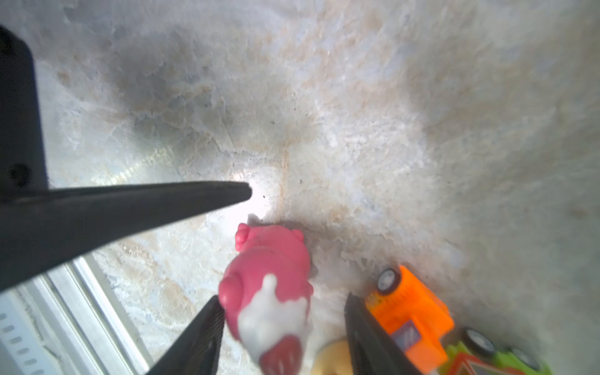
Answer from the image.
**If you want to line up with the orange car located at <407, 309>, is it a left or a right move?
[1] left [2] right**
2

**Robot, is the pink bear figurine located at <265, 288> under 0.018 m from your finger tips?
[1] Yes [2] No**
2

